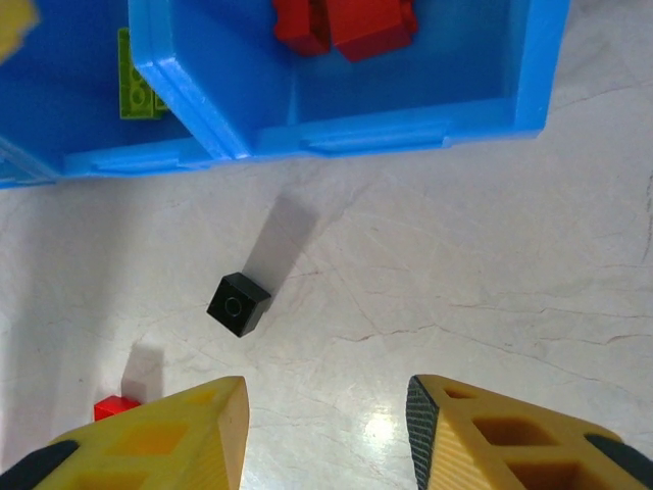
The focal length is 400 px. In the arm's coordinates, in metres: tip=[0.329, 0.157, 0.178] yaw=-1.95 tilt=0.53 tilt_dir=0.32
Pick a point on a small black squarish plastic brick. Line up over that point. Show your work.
Small black squarish plastic brick: pixel (239, 304)
Spot straight below the gripper: (421, 286)
Offset right in the picture ~ -0.118 m
Offset up in the picture ~ -0.015 m
Picture right, in the arm's axes = (cos(yaw), sin(yaw)) = (cos(-1.95), sin(-1.95)) = (-0.370, -0.929)
Picture up, in the arm's axes = (-sin(yaw), cos(yaw)) = (0.929, -0.370)
Move = offset right * picture right + offset up * picture up = -0.118 * (-0.370, -0.929) + (-0.015) * (0.929, -0.370) = (0.030, 0.115) m
Goal = tip + move = (0.329, 0.157) + (0.030, 0.115) = (0.359, 0.272) m
Length of the move = sqrt(0.030**2 + 0.115**2) = 0.119 m
Already lined up (within 0.02 m)? 0.119 >= 0.02, so no
